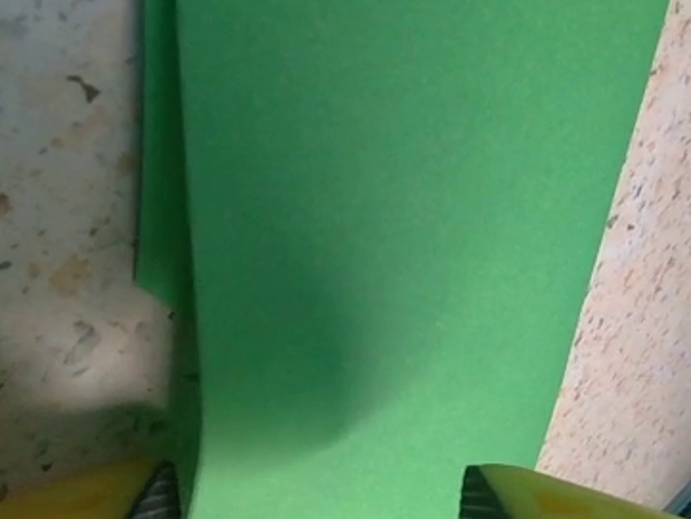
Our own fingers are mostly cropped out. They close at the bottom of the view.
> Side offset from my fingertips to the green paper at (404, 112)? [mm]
right 11 mm
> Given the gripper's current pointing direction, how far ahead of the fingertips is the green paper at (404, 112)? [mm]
24 mm
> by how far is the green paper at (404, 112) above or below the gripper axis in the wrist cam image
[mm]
up 42 mm
